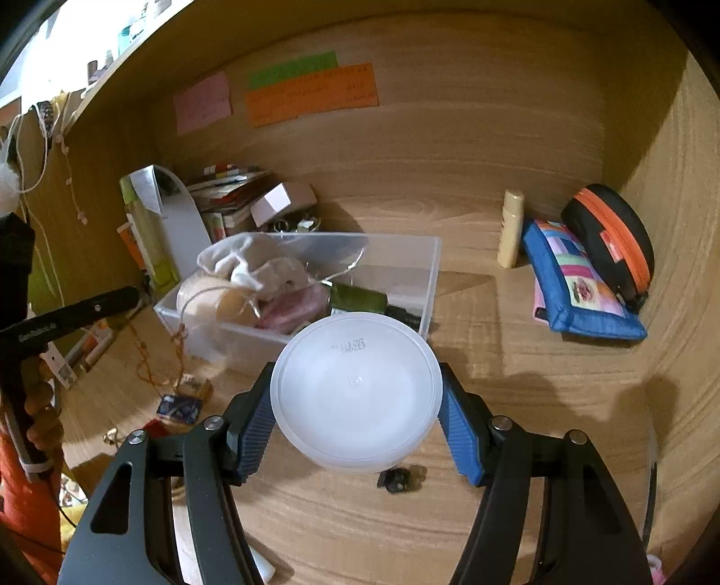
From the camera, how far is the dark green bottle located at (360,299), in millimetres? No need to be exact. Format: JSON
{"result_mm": 246}
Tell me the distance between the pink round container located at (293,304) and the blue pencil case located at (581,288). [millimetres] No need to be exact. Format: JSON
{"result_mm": 287}
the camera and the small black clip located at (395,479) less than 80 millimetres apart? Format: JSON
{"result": false}
